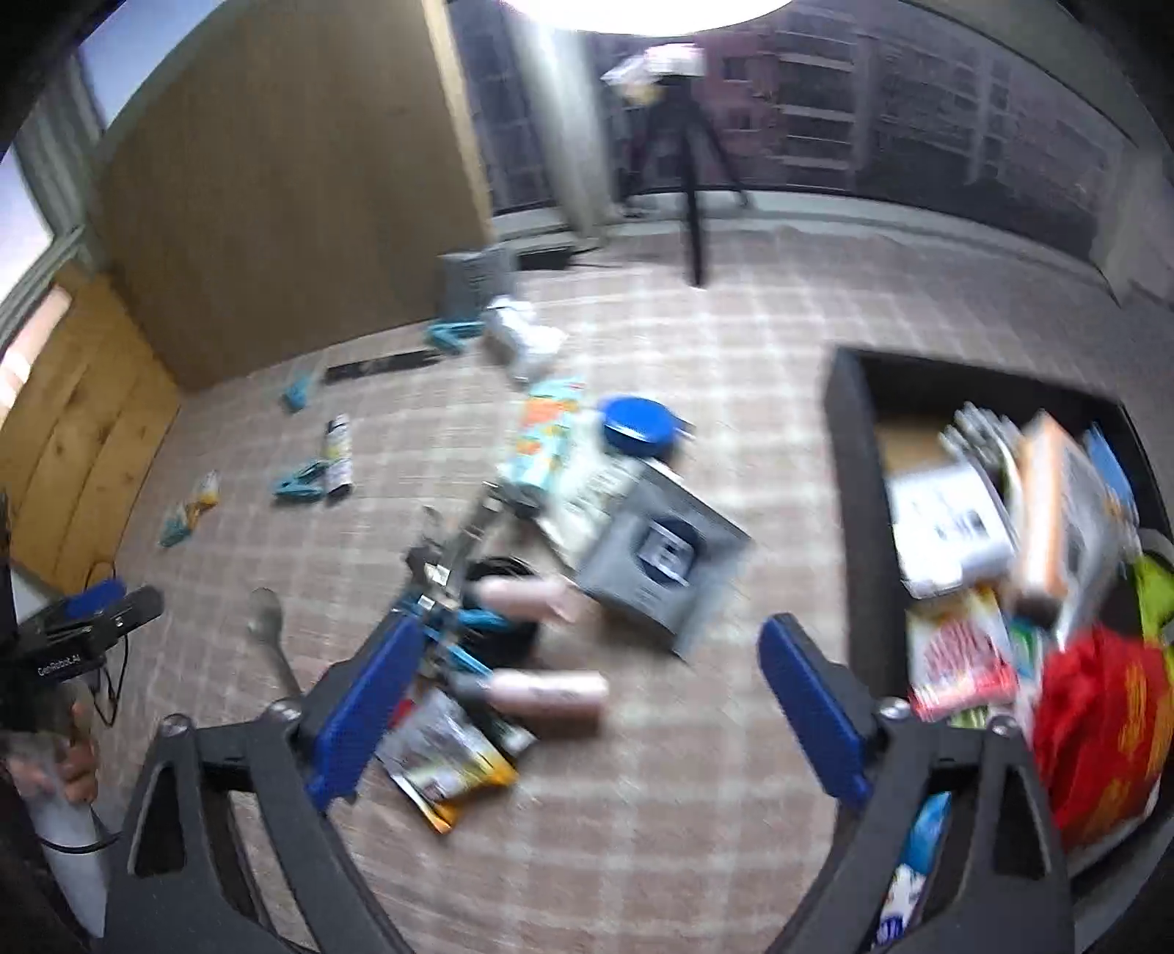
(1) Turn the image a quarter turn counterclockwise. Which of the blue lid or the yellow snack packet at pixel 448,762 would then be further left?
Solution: The blue lid
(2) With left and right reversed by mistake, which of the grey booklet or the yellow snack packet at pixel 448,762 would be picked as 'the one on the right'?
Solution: The yellow snack packet
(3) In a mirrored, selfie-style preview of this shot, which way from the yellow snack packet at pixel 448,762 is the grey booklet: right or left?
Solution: Left
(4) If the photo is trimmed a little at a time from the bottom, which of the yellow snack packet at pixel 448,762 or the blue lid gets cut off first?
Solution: The yellow snack packet
